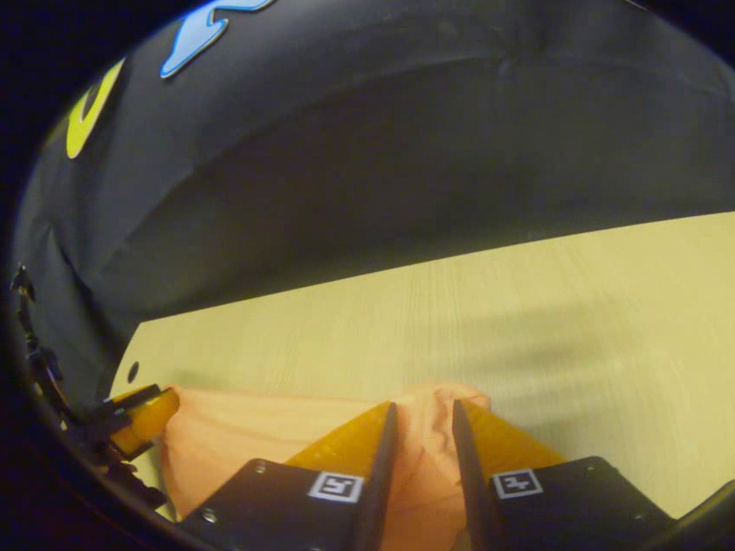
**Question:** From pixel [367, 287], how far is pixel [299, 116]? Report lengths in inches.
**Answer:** 7.8 inches

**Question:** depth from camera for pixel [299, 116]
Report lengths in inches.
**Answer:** 7.3 inches

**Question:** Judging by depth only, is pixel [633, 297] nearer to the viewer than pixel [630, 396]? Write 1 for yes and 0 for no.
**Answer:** 0

